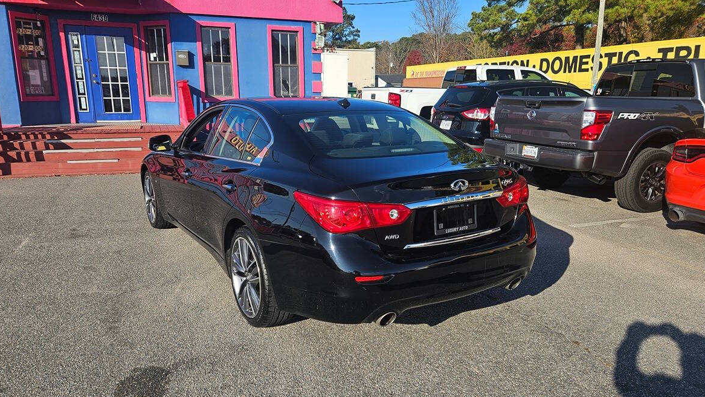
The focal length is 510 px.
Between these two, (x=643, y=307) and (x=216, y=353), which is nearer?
(x=216, y=353)

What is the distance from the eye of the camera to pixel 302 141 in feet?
11.1

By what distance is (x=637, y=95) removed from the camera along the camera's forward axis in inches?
290

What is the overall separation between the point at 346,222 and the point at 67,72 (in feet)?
41.9

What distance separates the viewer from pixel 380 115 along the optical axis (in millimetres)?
4060

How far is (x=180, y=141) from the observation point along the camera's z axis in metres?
5.05

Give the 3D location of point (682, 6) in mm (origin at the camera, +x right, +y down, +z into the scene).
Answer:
(15466, -9005, 23753)

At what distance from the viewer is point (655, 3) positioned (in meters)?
24.9

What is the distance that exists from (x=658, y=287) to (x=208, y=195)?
3.75 meters

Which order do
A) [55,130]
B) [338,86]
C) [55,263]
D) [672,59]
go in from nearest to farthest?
[55,263]
[672,59]
[55,130]
[338,86]

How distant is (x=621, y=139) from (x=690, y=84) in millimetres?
1606

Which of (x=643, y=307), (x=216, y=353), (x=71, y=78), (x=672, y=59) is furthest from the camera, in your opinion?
(x=71, y=78)

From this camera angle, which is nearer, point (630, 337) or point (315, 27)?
point (630, 337)

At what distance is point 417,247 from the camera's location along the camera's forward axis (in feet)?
9.57

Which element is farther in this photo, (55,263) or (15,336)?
(55,263)

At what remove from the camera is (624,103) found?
20.3 feet

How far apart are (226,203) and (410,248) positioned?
148cm

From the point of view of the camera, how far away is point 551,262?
473 centimetres

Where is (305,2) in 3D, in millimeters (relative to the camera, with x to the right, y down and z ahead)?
(-1293, -5384, 14112)

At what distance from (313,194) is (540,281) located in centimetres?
239

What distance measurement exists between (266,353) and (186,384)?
20.1 inches

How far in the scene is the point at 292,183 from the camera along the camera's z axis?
307 centimetres

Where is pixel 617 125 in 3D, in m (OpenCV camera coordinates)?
(3.21, -0.89, 6.14)
